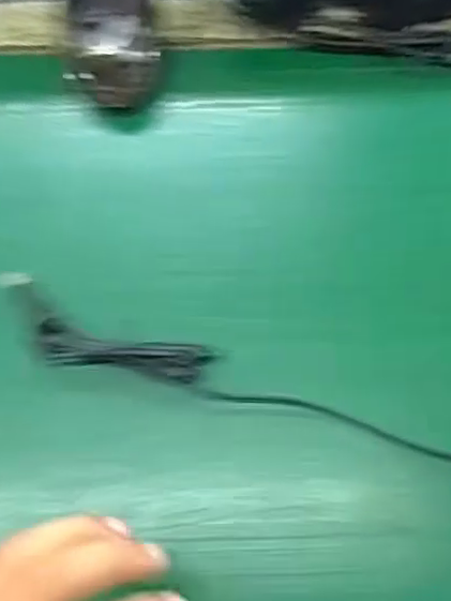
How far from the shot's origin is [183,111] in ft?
1.51

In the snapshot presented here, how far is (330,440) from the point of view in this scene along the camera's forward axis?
0.34 m

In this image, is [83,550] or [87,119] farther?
[87,119]

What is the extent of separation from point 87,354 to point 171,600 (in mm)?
162

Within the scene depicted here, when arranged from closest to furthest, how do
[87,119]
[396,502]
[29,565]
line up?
[29,565] → [396,502] → [87,119]

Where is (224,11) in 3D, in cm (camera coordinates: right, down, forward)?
(-0.1, -21.0, 45.8)

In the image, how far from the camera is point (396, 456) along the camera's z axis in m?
0.34

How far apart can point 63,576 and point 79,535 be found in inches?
0.66

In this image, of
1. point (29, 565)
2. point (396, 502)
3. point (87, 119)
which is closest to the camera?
point (29, 565)

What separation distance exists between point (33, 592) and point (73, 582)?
0.044 feet

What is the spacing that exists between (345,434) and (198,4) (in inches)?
12.59

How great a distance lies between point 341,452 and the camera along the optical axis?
1.110 feet

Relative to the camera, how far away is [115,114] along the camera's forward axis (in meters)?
0.44

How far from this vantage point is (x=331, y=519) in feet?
1.12

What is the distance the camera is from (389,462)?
0.34 metres

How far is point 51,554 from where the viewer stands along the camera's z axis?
0.740ft

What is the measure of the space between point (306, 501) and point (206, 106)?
28.6 centimetres

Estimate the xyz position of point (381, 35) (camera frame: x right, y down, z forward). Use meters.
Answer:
(0.111, -0.188, 0.446)

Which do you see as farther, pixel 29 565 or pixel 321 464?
pixel 321 464

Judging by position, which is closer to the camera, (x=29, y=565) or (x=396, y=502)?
(x=29, y=565)

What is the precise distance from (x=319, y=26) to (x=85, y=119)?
0.18 m

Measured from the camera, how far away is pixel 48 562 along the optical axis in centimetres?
22.3

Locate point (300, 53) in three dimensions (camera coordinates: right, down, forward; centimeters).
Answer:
(5.6, -18.3, 46.6)
